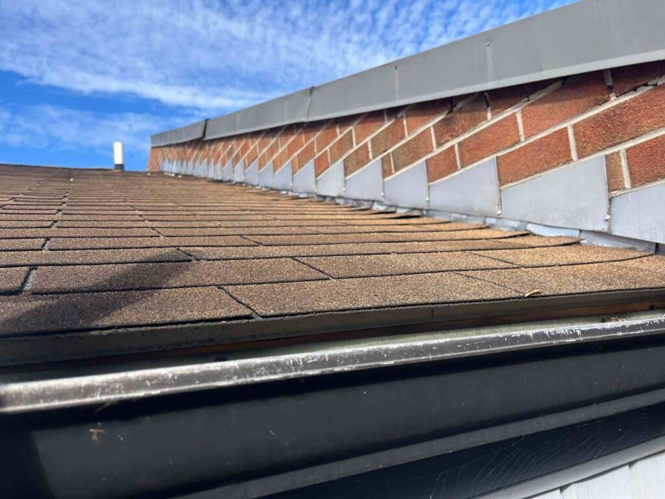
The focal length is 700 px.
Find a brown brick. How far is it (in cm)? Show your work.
Location: (565, 102)
Edges: (523, 125), (604, 82)
Size in the image = sqrt((604 - 523)**2 + (125 - 82)**2) = 92 px
Physical size ~ 14.0 cm
Distance = focal length * physical size / size in the image = 700 * 14.0 / 92 = 106.5 cm
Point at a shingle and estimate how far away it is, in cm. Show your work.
Location: (168, 274)
Edges: (32, 282), (322, 274)
Size in the image = sqrt((322 - 32)**2 + (282 - 274)**2) = 290 px
Physical size ~ 31.0 cm
Distance = focal length * physical size / size in the image = 700 * 31.0 / 290 = 74.8 cm
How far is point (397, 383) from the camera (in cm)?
63.5
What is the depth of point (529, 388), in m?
0.690
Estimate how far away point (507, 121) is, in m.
1.169
